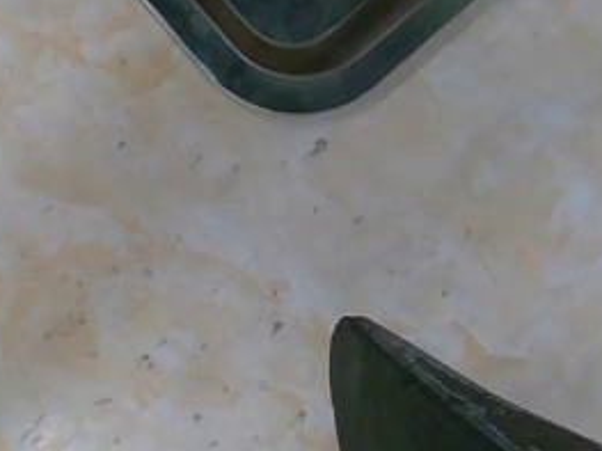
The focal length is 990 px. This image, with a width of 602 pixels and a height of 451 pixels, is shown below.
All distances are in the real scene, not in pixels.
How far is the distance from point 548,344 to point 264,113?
11.7cm

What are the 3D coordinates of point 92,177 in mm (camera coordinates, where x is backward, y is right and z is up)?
(-291, -63, 14)

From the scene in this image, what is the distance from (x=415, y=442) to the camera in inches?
4.65

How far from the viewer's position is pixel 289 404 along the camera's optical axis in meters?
0.317

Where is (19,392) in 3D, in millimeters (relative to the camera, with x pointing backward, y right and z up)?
(-295, -86, -52)

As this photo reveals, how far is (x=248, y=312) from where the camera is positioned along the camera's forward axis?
0.309 meters

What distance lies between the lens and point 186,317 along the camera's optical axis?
0.999 feet

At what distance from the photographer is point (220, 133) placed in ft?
0.980

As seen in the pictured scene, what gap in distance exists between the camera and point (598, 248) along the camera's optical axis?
0.333 meters

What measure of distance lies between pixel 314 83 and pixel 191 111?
0.121 ft

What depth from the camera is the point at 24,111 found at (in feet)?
0.929

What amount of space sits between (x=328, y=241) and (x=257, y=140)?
0.038 m

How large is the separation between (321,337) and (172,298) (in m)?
0.048

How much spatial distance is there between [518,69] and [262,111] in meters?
0.079

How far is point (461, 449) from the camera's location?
0.105 m

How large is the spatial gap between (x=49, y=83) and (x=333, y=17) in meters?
0.086

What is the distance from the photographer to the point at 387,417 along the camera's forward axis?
12.8 cm

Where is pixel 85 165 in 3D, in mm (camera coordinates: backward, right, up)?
(-290, -65, 18)
